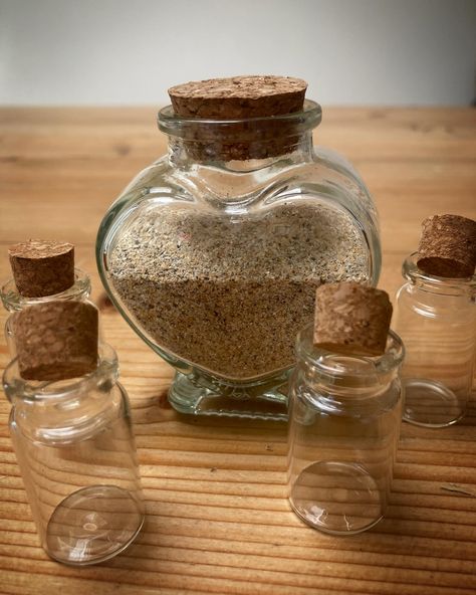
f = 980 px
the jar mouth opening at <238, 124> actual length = 1.6 inches.
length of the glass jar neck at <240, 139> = 1.4 inches.
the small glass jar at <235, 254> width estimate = 2.8 inches.
